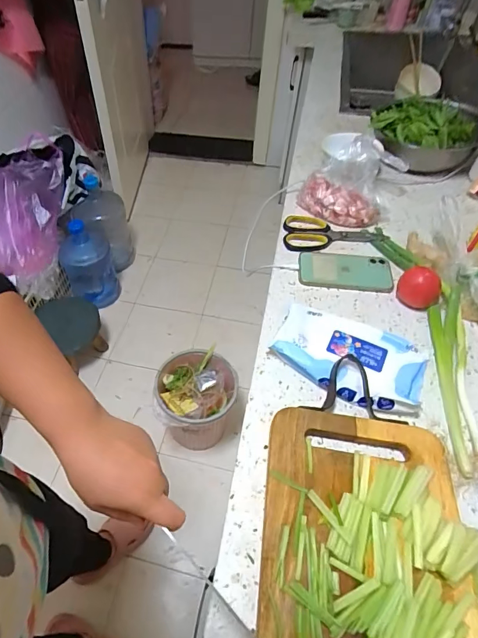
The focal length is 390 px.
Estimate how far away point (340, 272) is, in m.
0.663
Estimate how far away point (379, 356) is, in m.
0.531
